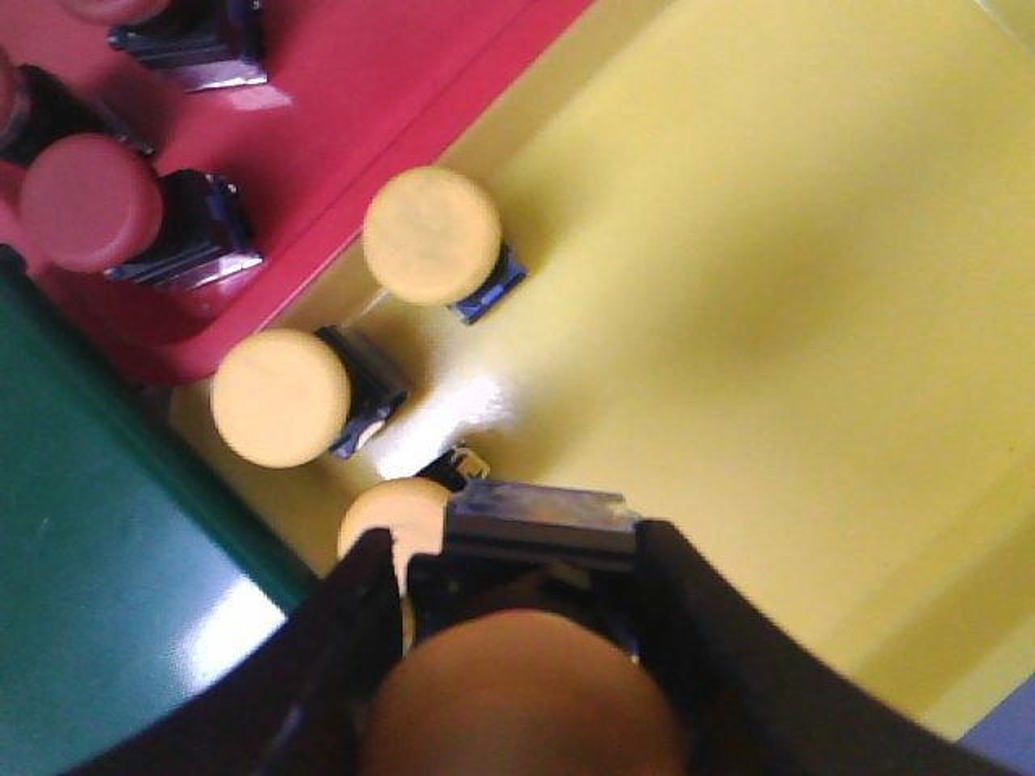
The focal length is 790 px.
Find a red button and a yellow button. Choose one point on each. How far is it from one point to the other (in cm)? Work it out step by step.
Red button: pixel (91, 194), depth ≈ 22.2 cm
Yellow button: pixel (282, 392), depth ≈ 22.1 cm
Offset in the image plane ≈ 7.6 cm
Depth offset = 22.2 - 22.1 = 0.1 cm
Distance = √(offset in the image plane² + depth offset²) = √(7.6² + 0.1²) = 7.6 cm
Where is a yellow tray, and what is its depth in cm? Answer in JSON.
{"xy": [767, 332], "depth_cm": 28.3}
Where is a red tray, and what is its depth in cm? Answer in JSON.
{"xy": [379, 81], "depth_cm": 29.3}
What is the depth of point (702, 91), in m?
0.283
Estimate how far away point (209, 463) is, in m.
0.249
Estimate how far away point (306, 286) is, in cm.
26.7
